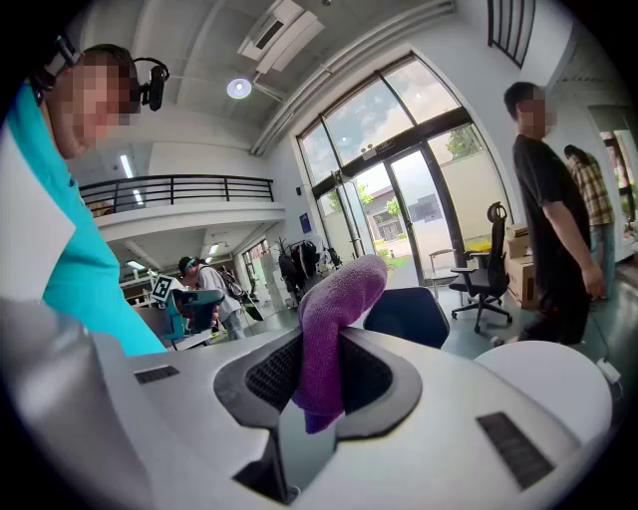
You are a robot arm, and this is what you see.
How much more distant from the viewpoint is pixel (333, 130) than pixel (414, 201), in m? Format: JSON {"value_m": 0.7}
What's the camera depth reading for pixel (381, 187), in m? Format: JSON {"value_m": 2.6}
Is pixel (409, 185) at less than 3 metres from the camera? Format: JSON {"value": true}
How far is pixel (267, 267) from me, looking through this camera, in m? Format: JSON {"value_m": 4.3}
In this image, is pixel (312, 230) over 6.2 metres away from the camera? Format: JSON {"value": false}
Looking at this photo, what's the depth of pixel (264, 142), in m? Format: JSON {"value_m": 3.7}
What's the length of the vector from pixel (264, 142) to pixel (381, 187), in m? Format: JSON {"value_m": 3.5}
